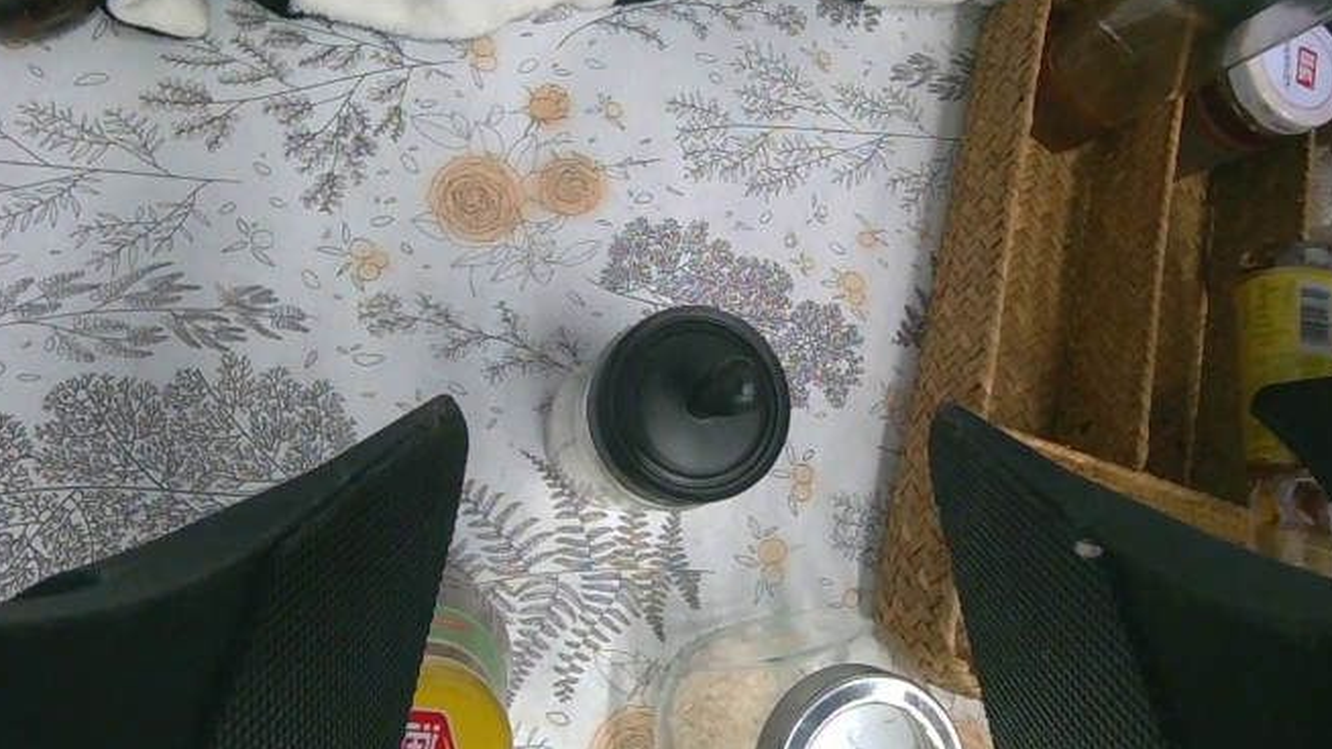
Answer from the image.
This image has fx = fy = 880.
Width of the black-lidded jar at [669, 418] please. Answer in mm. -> 62 mm
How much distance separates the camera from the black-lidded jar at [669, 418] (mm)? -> 262 mm
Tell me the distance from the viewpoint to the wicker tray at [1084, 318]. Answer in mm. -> 443 mm
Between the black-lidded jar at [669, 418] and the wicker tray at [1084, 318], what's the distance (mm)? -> 272 mm
